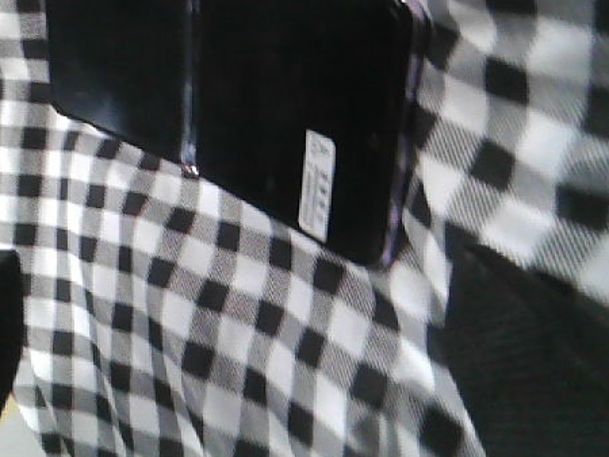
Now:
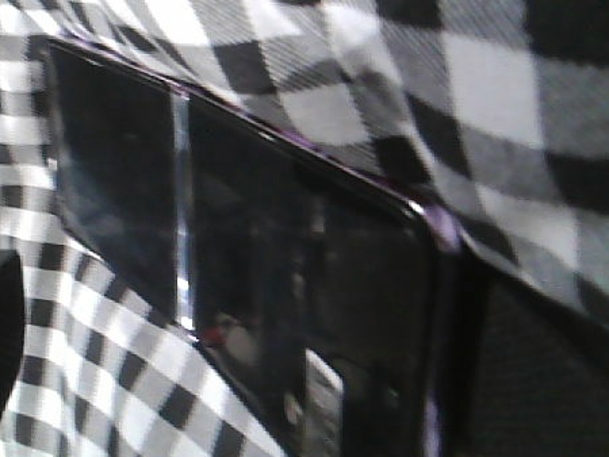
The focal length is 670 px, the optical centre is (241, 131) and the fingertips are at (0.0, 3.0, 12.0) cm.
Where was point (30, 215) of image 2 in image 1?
[12, 105]
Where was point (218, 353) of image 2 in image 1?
[216, 168]
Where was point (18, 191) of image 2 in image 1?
[0, 84]
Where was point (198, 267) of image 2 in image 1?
[201, 105]
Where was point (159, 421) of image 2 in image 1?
[167, 231]
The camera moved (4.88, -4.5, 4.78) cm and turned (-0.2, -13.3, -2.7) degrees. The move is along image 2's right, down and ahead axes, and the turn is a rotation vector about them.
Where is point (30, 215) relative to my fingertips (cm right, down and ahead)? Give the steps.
In image 1: (12, 105)
Lens distortion: small
Without the rotation = (12, 105) rotated by (0.2, 13.3, 2.7) degrees = (177, 97)
Shift in x = 177 − 30 = 147 px
Pixels from centre = 177 − 241 = -64 px
Depth = (focal length × move right − pixels from centre × move ahead) / shift = (670 × 4.88 − (-64) × 4.78) / 147 = (3269.6 − (-305.92)) / 147 = 3575.52 / 147 = 24.3 cm
Right of the camera = (x − centre x) × depth / focal length = (30 − 241) × 24.3 / 670 = -7.7 cm
Down from the camera = (y − centre y) × depth / focal length = (215 − 131) × 24.3 / 670 = 3.0 cm
Offset = (right, down, depth) − fingertips = (-7.7, 3.0, 24.3) − (0.0, 3.0, 12.0) = (-7.7, 0.0, 12.3) cm
Between the fingers? no
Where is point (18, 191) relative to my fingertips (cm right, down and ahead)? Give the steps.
In image 1: (0, 84)
Lens distortion: small
Without the rotation = (0, 84) rotated by (0.2, 13.3, 2.7) degrees = (167, 77)
Shift in x = 167 − 18 = 149 px
Pixels from centre = 167 − 241 = -74 px
Depth = (focal length × move right − pixels from centre × move ahead) / shift = (670 × 4.88 − (-74) × 4.78) / 149 = (3269.6 − (-353.72)) / 149 = 3623.32 / 149 = 24.3 cm
Right of the camera = (x − centre x) × depth / focal length = (18 − 241) × 24.3 / 670 = -8.1 cm
Down from the camera = (y − centre y) × depth / focal length = (191 − 131) × 24.3 / 670 = 2.2 cm
Offset = (right, down, depth) − fingertips = (-8.1, 2.2, 24.3) − (0.0, 3.0, 12.0) = (-8.1, -0.8, 12.3) cm
Between the fingers? no
